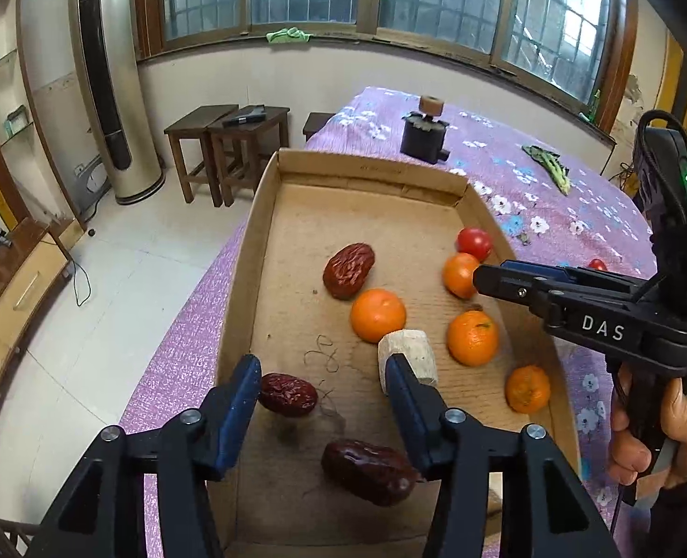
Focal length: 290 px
In terms of distance to the camera, between the spot at [291, 233] and the spot at [141, 104] the larger belongs to the spot at [141, 104].
Along the camera's viewing axis, the spot at [109, 141] is 42.3 in out.
distance from the spot at [109, 141] to the spot at [141, 104] is roughly 11.3 in
The spot at [90, 411] appears at a camera distance of 26.8 in.
Of the spot at [428, 150] and the spot at [271, 471], the lower depth value goes to the spot at [271, 471].
